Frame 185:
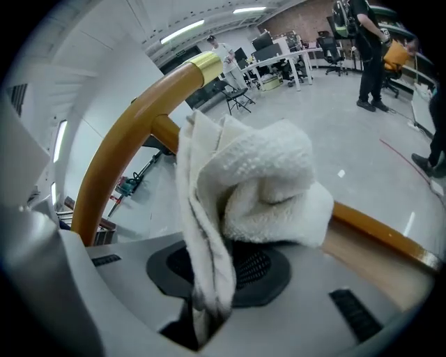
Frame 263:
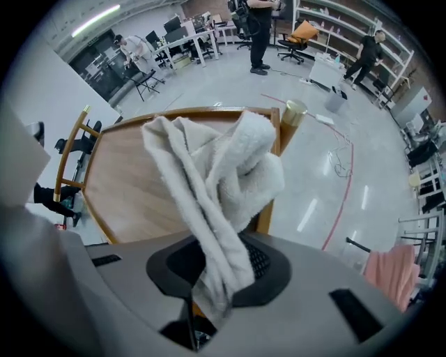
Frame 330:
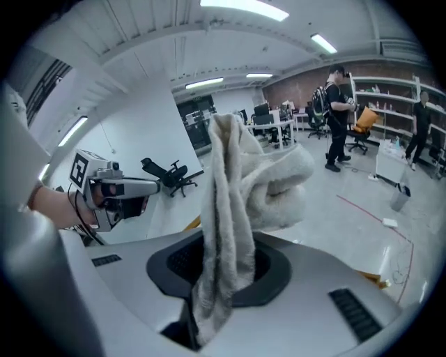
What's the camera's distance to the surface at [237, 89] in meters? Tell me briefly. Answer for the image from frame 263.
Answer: The surface at [237, 89] sits about 1.16 m away.
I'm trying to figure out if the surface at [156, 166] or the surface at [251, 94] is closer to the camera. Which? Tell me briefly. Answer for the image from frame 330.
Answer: The surface at [156, 166] is nearer the lens.
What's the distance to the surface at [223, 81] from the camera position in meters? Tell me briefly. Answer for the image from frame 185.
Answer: Close to 1.70 m.
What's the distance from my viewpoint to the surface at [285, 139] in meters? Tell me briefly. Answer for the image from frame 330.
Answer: I'd estimate 2.94 m.
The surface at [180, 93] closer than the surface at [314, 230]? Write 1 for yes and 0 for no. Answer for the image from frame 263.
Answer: 0
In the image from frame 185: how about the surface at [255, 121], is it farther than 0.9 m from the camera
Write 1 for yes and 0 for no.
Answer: 1
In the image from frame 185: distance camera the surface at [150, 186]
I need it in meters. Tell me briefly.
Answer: Depth: 2.14 m.
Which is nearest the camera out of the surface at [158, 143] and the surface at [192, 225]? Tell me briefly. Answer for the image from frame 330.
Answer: The surface at [192, 225] is closer.
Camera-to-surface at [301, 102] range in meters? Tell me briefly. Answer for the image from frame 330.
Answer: Roughly 3.27 m.
